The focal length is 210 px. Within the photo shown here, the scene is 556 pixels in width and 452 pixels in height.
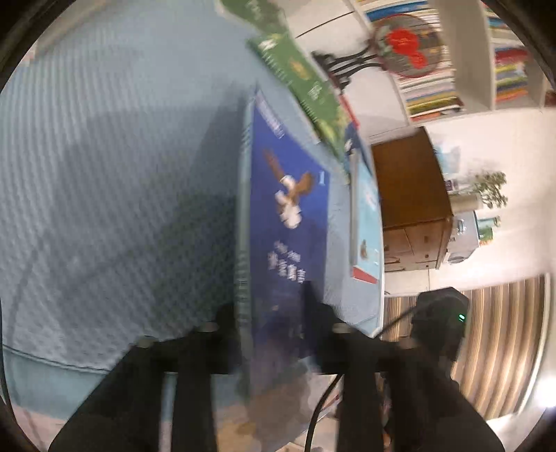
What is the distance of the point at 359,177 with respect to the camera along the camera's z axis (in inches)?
13.96

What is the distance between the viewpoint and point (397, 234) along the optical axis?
64.0 centimetres

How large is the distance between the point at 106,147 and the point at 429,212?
0.706 m

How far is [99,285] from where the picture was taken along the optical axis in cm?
7.2

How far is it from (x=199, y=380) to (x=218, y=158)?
0.432 ft

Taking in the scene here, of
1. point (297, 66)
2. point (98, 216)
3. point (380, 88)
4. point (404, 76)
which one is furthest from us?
point (380, 88)

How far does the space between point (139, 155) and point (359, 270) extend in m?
0.326

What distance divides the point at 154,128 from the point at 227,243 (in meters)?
0.088

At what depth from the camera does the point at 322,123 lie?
27.2cm

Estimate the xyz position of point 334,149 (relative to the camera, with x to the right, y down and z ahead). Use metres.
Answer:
(0.088, -0.125, 0.298)

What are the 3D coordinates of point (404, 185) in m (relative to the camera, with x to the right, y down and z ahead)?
(0.419, -0.151, 0.596)

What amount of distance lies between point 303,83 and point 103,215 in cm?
29.3

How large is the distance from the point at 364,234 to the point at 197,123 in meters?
0.312

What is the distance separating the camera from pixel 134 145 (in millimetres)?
92

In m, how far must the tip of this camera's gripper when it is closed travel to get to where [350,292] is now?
0.194

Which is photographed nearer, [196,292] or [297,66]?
[196,292]

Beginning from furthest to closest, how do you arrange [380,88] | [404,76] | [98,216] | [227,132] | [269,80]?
[380,88] → [404,76] → [269,80] → [227,132] → [98,216]

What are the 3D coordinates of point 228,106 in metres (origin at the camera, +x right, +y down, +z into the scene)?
(-0.039, -0.102, 0.149)

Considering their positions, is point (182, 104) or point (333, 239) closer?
point (182, 104)

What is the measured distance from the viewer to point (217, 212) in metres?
0.134

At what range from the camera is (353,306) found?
11.45 inches

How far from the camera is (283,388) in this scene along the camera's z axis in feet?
0.499

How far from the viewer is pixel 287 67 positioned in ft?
0.747

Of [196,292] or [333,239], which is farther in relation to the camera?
[333,239]

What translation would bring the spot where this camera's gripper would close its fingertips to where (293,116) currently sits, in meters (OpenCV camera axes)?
(0.020, -0.172, 0.097)

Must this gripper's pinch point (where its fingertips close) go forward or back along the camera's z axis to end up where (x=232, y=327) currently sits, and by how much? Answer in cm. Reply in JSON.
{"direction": "back", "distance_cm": 4.6}

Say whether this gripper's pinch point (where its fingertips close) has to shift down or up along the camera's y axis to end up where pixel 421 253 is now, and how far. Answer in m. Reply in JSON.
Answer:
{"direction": "down", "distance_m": 0.074}
